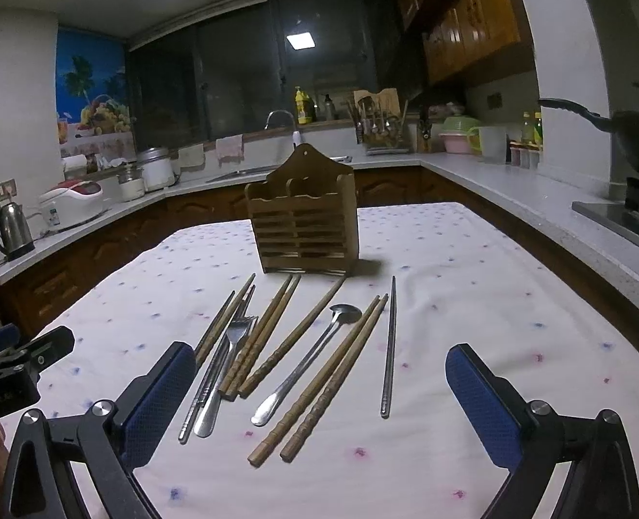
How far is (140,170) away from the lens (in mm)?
1592

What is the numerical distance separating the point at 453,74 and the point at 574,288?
1.451 m

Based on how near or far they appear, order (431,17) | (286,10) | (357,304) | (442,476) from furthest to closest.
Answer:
(286,10), (431,17), (357,304), (442,476)

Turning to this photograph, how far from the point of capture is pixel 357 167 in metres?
1.370

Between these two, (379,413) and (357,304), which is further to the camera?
(357,304)

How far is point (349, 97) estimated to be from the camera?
180.5 centimetres

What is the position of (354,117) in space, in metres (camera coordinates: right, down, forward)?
(0.205, -0.831, 1.607)

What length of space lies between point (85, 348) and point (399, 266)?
1.466 ft

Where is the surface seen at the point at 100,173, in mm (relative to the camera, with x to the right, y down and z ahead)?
(-1449, -564, 1527)

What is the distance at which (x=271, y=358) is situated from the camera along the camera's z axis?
26.7 centimetres

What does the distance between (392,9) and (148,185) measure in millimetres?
2120

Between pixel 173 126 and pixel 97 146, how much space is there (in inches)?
26.33

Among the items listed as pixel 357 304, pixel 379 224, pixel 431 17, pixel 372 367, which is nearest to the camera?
pixel 372 367

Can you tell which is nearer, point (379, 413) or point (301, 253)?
point (379, 413)

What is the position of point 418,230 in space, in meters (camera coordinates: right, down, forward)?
(0.184, -0.054, 0.536)

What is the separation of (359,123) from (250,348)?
162.1 cm

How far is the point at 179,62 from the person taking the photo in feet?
6.061

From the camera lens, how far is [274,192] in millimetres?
458

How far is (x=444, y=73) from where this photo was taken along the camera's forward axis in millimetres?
1361

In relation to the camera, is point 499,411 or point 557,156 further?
point 557,156

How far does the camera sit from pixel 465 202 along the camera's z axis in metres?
0.787

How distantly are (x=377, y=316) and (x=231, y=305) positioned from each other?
0.184m

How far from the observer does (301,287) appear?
1.296ft
